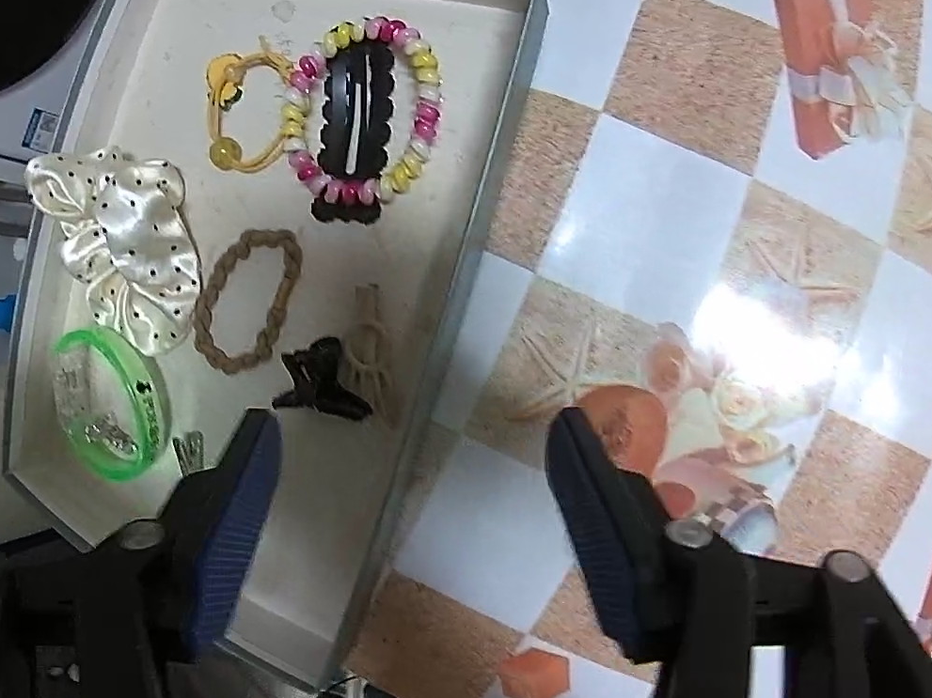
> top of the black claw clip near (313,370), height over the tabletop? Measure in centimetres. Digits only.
2.1
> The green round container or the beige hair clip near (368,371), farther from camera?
green round container
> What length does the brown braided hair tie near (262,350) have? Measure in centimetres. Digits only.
6.3
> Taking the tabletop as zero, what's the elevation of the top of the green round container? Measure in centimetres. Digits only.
3.2
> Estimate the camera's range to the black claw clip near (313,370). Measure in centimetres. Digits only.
21.1
